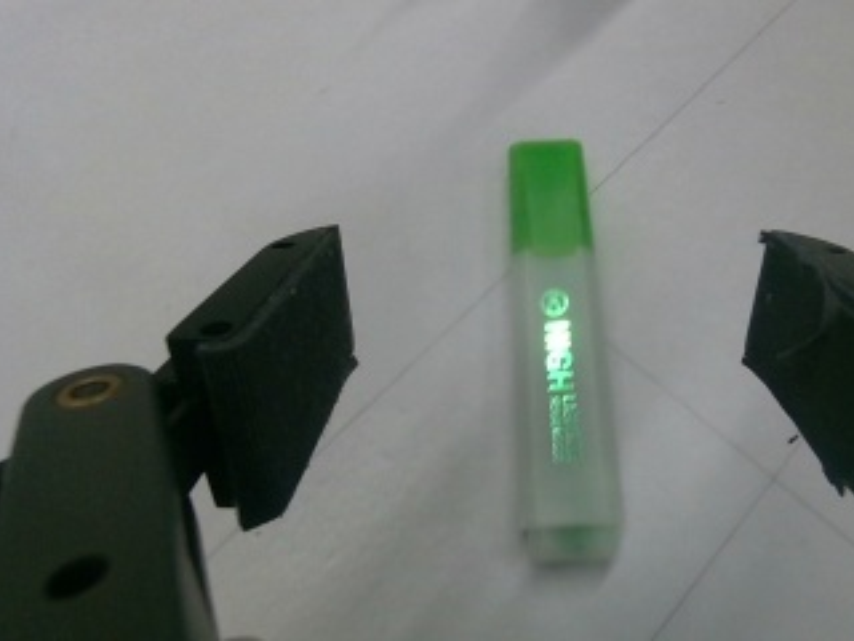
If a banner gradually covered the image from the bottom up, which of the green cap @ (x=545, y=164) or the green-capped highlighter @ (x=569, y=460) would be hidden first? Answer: The green-capped highlighter
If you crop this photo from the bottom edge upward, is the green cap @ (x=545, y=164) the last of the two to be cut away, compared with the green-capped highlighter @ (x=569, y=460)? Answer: Yes
